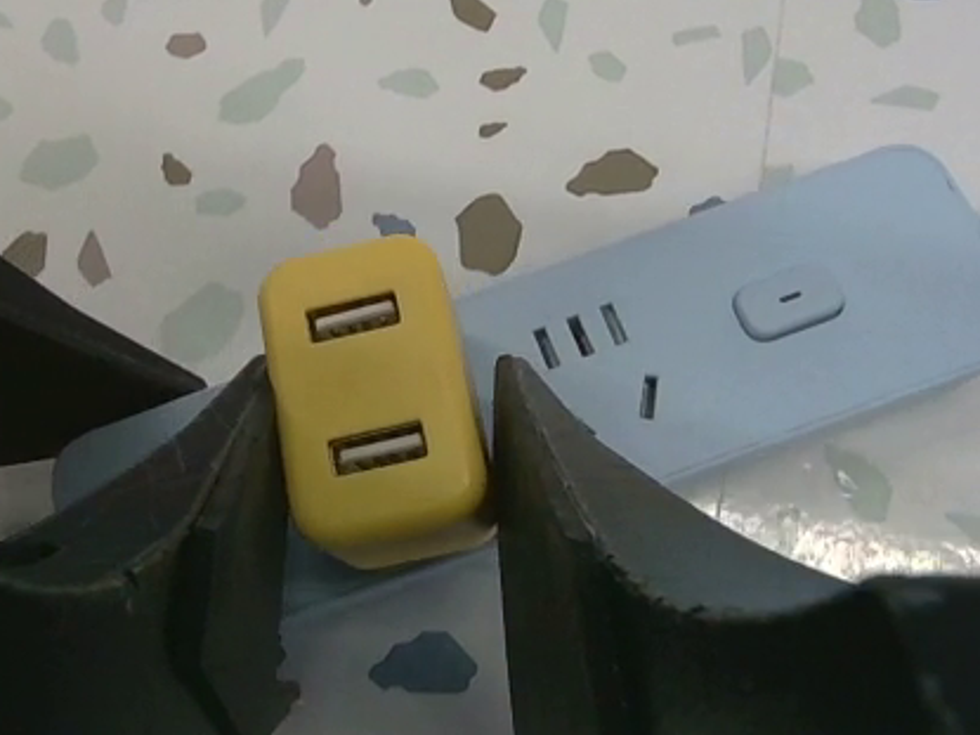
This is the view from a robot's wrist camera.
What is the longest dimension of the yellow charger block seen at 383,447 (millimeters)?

43 millimeters

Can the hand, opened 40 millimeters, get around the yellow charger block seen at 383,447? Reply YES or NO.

YES

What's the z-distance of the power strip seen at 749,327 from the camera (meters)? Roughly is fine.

0.15 meters

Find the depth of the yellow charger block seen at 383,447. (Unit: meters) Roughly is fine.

0.12 meters

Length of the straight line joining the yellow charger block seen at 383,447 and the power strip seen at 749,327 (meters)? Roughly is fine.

0.07 meters

